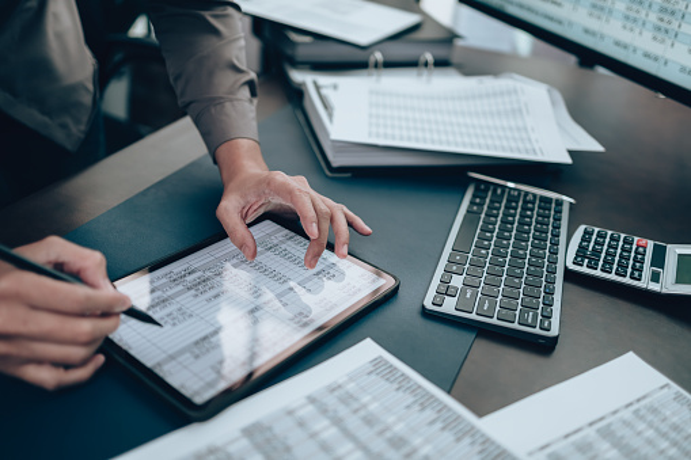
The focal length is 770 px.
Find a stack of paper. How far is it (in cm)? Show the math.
Pixel: (440, 120)
Endpoints: (307, 114), (603, 149)
Size in the image = √((603 - 307)² + (149 - 114)²) = 298 px
Physical size ≈ 31.0 cm
Depth = focal length · physical size / size in the image = 770 · 31.0 / 298 = 80.1 cm
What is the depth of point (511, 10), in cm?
92.4
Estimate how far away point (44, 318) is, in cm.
49.1
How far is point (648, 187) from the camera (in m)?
0.78
